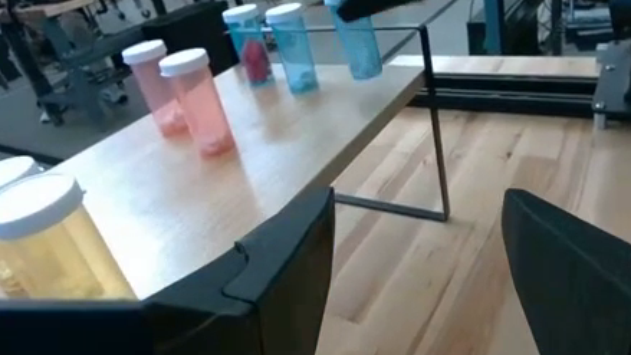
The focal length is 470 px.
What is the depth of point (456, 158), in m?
0.50
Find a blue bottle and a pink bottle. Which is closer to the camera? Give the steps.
Blue bottle: pixel (285, 16), depth ≈ 32.8 cm
Pink bottle: pixel (186, 66), depth ≈ 25.9 cm
Compare the depths: 25.9 < 32.8
Closer to the camera: pink bottle
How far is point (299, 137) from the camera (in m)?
0.28
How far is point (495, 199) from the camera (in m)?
0.43
